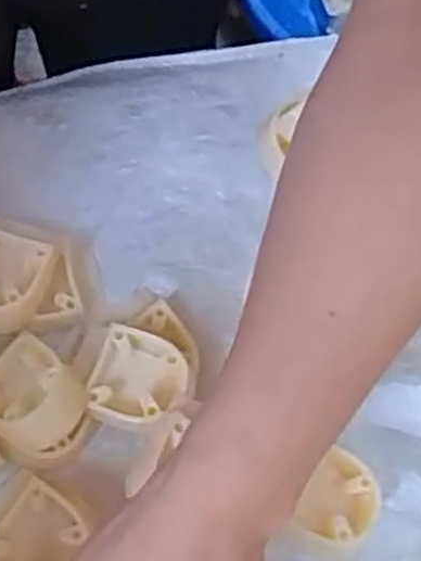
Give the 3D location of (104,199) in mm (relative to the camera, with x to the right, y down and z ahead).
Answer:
(-61, -46, 468)

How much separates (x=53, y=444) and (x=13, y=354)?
5.0cm

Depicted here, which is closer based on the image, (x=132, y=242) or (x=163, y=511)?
(x=163, y=511)

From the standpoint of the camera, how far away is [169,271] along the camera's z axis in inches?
18.07

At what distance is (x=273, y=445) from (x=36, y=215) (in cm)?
23.1

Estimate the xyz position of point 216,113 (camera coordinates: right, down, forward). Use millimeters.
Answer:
(2, -97, 491)

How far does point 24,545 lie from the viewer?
37.7cm

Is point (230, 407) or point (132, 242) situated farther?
point (132, 242)

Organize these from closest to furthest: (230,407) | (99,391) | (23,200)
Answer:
(230,407), (99,391), (23,200)

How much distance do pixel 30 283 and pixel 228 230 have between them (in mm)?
121

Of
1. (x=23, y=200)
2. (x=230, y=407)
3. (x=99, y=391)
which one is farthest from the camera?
(x=23, y=200)

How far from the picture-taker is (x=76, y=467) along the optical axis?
41.8cm

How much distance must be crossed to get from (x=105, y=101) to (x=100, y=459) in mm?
211

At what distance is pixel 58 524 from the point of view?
37.9 cm

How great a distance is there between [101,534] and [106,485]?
112 millimetres

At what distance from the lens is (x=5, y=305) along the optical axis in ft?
1.33

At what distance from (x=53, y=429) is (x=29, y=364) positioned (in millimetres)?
38

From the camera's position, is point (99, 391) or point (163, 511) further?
point (99, 391)

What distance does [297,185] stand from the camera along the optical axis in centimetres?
29.1

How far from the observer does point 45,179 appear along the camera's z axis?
0.47 m

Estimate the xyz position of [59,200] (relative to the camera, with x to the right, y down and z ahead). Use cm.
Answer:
(-8.7, -4.6, 46.3)

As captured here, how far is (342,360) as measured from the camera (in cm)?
27.4

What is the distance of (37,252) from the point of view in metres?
0.42
